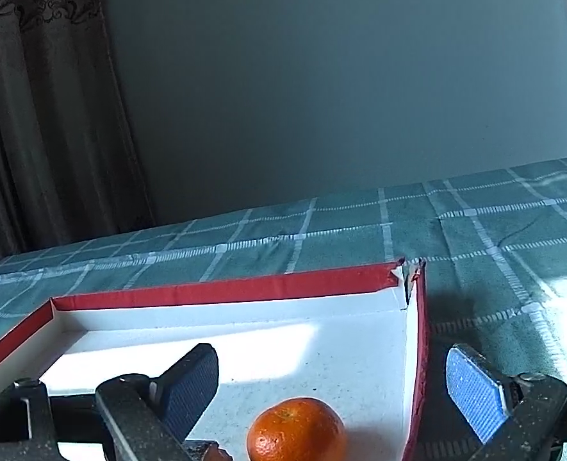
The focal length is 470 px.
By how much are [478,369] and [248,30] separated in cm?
118.3

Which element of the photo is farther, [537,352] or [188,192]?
[188,192]

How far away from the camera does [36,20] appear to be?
3.586 ft

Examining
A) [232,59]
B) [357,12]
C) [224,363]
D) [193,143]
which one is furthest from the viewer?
[193,143]

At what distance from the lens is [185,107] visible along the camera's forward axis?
4.233 feet

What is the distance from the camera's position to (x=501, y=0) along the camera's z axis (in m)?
0.88

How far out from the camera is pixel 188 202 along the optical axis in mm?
1395

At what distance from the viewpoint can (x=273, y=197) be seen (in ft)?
4.20

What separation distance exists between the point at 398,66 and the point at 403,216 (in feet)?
2.12

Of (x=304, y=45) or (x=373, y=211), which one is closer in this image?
(x=373, y=211)

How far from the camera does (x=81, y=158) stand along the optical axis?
1.23 metres

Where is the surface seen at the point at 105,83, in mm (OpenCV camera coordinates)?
(-537, -433, 1318)

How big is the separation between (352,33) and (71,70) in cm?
76.3

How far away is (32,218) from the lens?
1049 mm

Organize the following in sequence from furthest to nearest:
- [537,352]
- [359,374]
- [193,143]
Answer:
[193,143]
[359,374]
[537,352]

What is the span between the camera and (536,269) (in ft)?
1.06

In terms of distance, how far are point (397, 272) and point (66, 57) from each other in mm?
1209

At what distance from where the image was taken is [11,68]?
965 mm

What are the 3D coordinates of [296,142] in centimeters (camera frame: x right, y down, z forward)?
(3.2, -22.1, 119.8)

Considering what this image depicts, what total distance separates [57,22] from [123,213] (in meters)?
0.59

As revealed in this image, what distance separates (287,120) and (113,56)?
0.60 m

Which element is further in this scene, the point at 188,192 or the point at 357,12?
the point at 188,192

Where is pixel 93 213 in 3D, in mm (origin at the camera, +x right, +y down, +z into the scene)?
(-535, -49, 1273)
